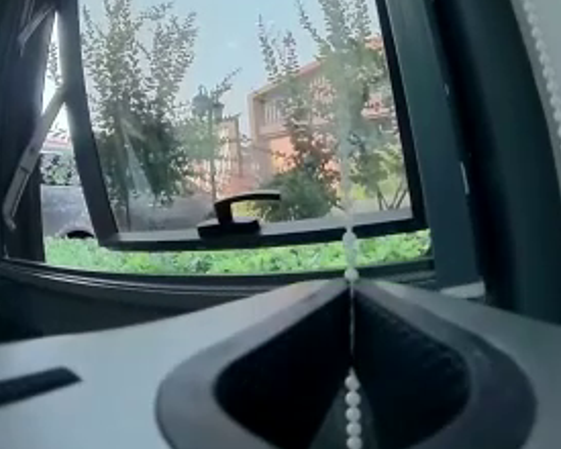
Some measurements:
the depth at the spot at pixel (x=372, y=80)? Give it in centimeters. Leave out the unit.
39.0
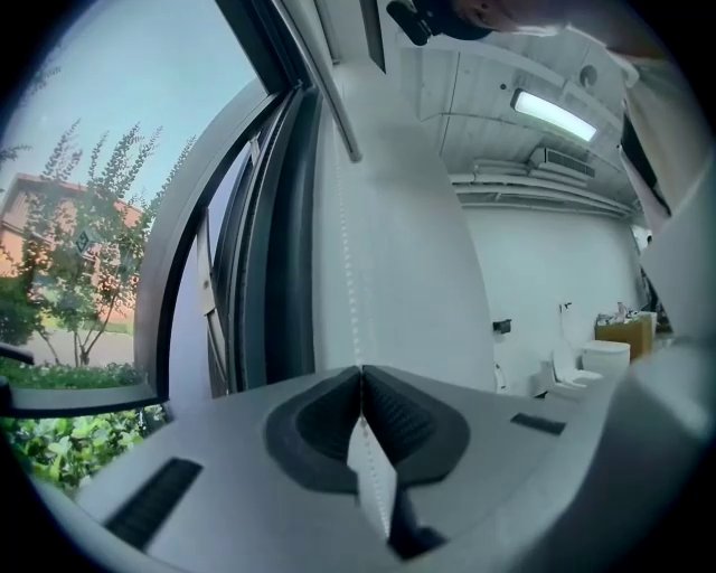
the depth at the spot at pixel (x=406, y=175)? Give it in centimeters. Leave out the unit.
24.0
